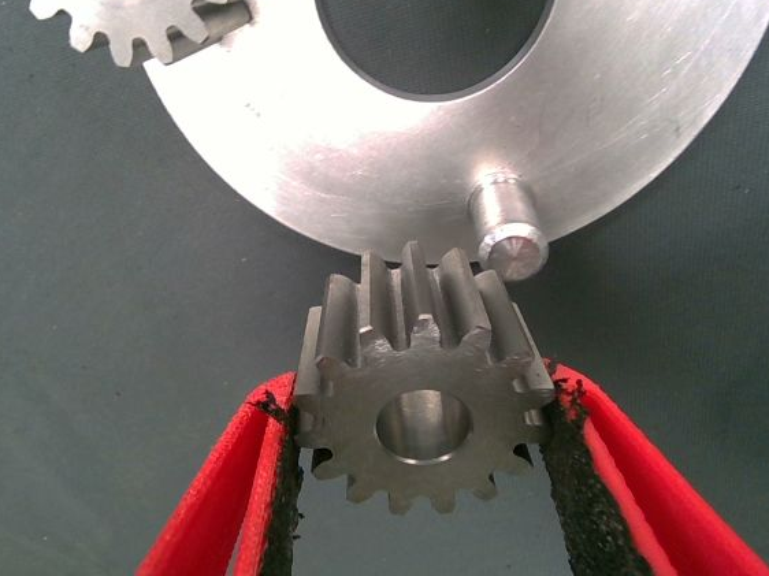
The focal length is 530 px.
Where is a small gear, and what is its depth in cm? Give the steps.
Position in the image: (435, 422)
Edges: (407, 510), (444, 256)
Span in pixels = sqrt((444 - 407)^2 + (510 - 256)^2) = 257 px
Real span: about 4.4 cm
Distance = focal length * real span / span in pixels = 530 * 4.4 / 257 = 9.1 cm
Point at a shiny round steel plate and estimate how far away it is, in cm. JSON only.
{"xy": [654, 25], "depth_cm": 10.8}
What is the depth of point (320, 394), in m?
0.08
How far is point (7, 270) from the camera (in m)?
0.17
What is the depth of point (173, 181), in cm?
14.4
